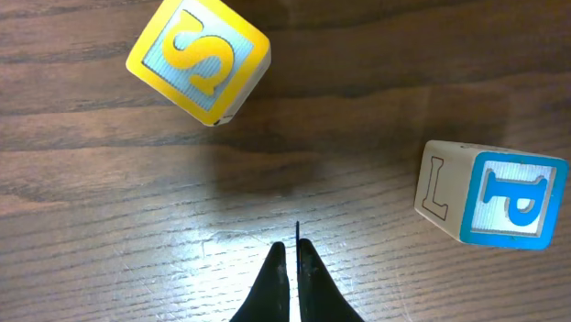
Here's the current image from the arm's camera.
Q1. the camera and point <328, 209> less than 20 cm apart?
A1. yes

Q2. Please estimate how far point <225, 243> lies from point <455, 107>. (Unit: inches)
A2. About 4.2 in apart.

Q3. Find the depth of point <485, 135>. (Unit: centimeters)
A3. Approximately 12.0 cm.

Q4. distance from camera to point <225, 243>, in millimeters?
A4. Roughly 123 mm from the viewpoint.

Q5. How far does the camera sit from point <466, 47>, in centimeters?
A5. The camera is 11.5 cm from point <466, 47>.

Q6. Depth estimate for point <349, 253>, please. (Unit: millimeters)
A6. It's 126 mm away.

